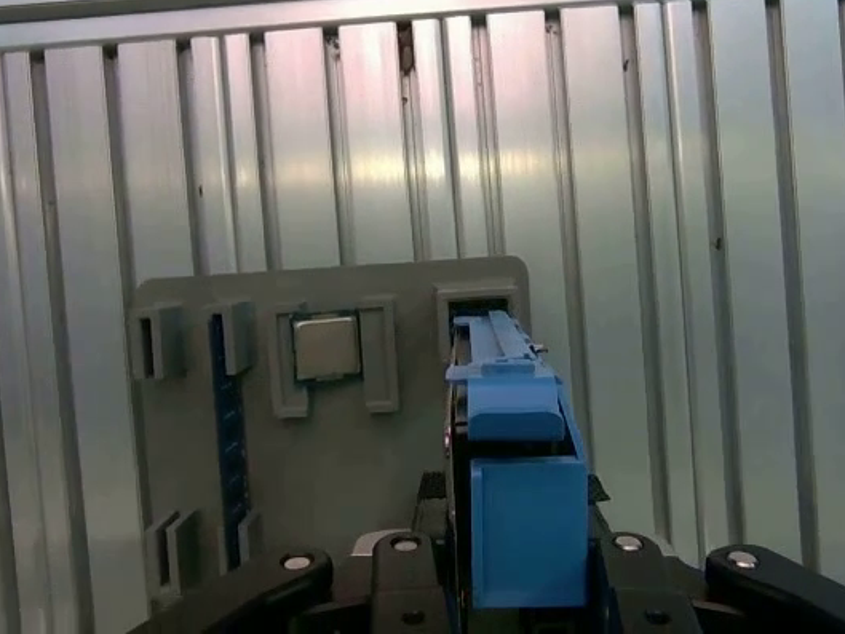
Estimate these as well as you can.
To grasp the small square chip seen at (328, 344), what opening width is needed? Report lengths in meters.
about 0.032 m
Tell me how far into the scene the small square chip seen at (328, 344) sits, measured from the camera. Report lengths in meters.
about 0.324 m
